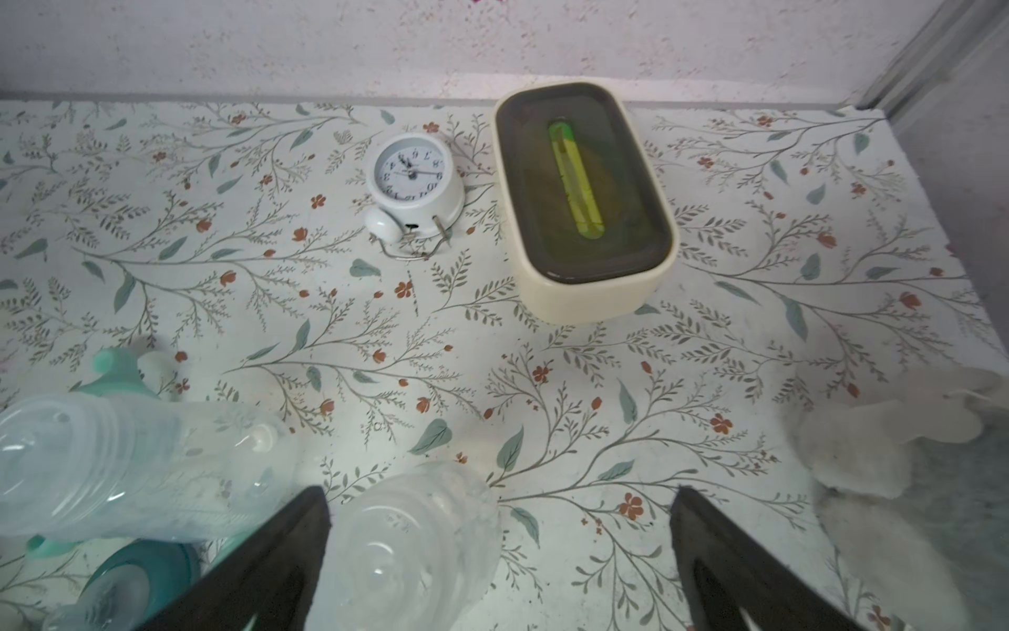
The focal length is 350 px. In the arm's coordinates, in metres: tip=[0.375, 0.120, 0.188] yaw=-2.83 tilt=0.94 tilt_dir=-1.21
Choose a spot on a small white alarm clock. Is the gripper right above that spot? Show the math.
Small white alarm clock: pixel (415, 182)
Spot straight below the gripper: (519, 507)
Offset right in the picture ≈ -0.092 m
Offset up in the picture ≈ 0.250 m
Picture right, in the arm's axes = (cos(yaw), sin(yaw)) = (cos(-2.83), sin(-2.83)) = (-0.952, -0.307)
Picture up, in the arm's axes = (-sin(yaw), cos(yaw)) = (0.307, -0.952)
Move = offset right × picture right + offset up × picture up = -0.092 × (-0.952, -0.307) + 0.250 × (0.307, -0.952) = (0.164, -0.210) m
Goal = tip + move = (0.375, 0.120) + (0.164, -0.210) = (0.539, -0.090) m
Length of the move = √(0.164² + (-0.210)²) = 0.266 m
Lined up (within 0.02 m)? 0.266 ≥ 0.02, so no
